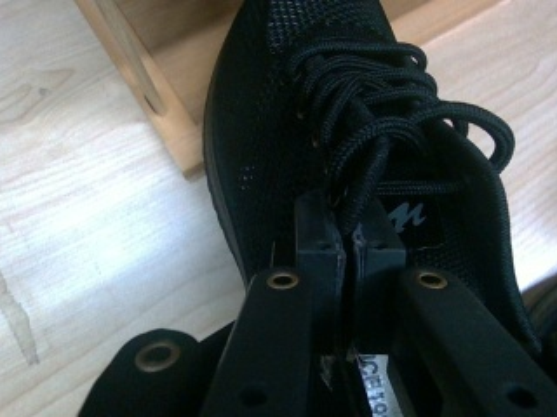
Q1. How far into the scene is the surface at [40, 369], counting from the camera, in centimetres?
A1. 18.7 centimetres

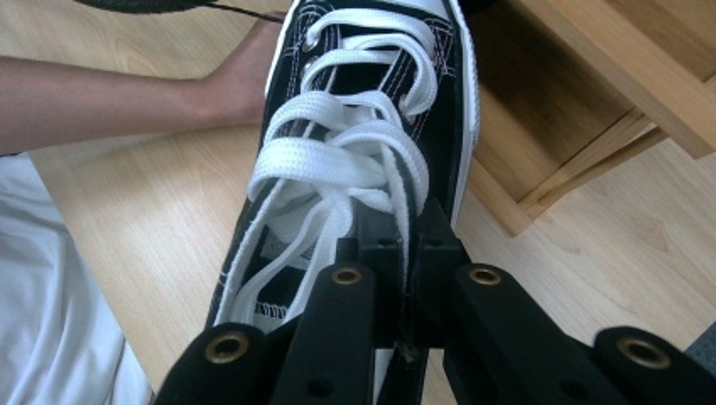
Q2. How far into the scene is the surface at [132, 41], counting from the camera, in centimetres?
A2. 37.8 centimetres

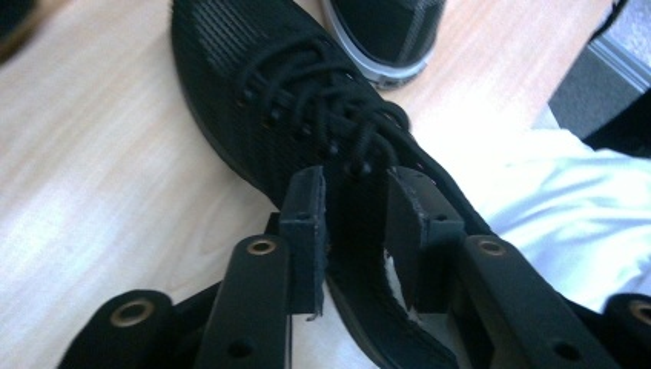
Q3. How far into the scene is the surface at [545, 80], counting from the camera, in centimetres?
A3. 26.5 centimetres

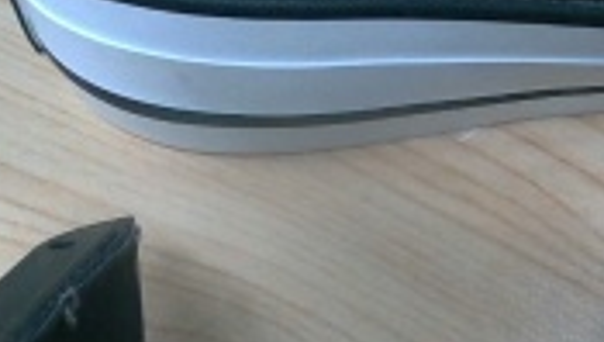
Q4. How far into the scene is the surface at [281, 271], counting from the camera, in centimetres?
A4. 11.1 centimetres

